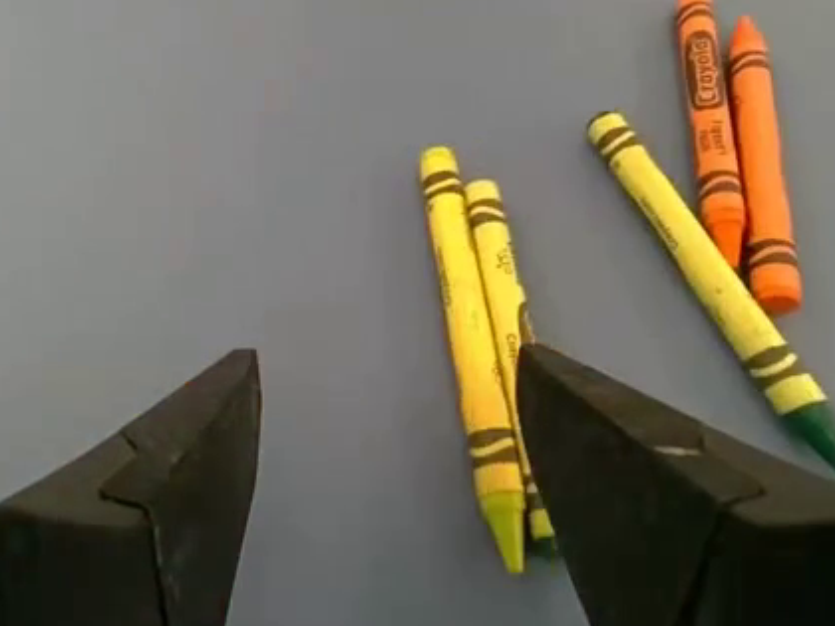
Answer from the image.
Input: Sorting the yellow-green crayon at (786, 380) and the yellow crayon at (501, 281) by pixel x in ascending order, which comes first, the yellow crayon at (501, 281) or the yellow-green crayon at (786, 380)?
[a] the yellow crayon
[b] the yellow-green crayon
Output: a
Input: If the robot visits the yellow crayon at (501, 281) first and then the yellow-green crayon at (786, 380), which way does it travel between them, left or right?
[a] right
[b] left
Output: a
Input: After rotating the image 180 degrees, would the yellow crayon at (501, 281) be shown lower than the yellow-green crayon at (786, 380)?
[a] yes
[b] no
Output: a
Input: Would you agree or disagree that, from the camera's view, the orange crayon at (718, 187) is not on the gripper's left?
[a] agree
[b] disagree
Output: a
